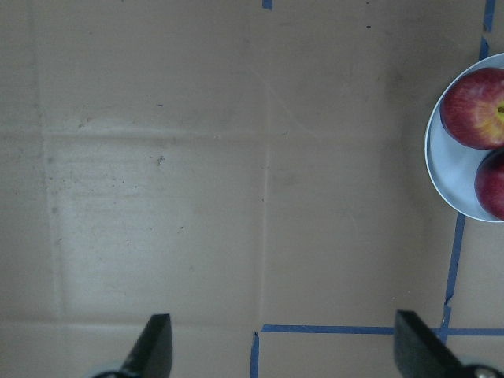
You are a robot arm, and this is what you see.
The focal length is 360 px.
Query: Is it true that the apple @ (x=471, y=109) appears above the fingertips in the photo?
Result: yes
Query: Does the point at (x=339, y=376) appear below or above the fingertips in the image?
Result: below
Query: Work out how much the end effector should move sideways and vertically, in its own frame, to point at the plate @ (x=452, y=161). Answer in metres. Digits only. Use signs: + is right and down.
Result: [0.212, -0.065]
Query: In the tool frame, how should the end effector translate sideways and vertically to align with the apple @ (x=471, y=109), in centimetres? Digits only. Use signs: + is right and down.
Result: [19.0, -11.5]
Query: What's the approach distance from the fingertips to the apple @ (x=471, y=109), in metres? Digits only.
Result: 0.189
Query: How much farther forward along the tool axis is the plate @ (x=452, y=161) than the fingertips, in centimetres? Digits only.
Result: 25.7
